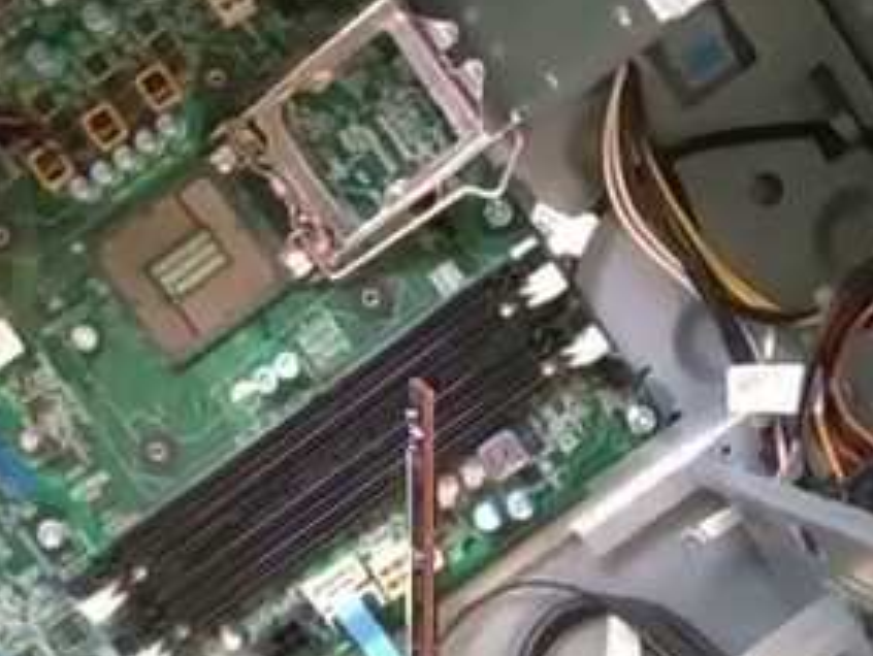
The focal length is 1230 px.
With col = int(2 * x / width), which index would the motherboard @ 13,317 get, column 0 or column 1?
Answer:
column 0
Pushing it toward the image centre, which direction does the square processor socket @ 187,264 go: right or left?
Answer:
right
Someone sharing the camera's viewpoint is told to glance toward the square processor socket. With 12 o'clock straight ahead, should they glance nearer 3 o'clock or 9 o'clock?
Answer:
9 o'clock
